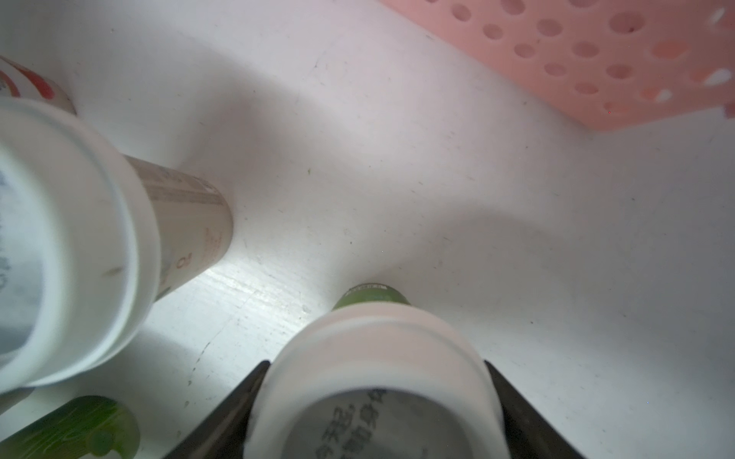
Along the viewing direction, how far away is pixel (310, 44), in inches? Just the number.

4.9

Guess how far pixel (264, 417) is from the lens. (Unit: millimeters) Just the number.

61

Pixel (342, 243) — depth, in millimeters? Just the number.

134

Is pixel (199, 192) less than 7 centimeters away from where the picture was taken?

no

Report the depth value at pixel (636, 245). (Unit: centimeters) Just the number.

13.4

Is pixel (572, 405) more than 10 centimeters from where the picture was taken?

yes

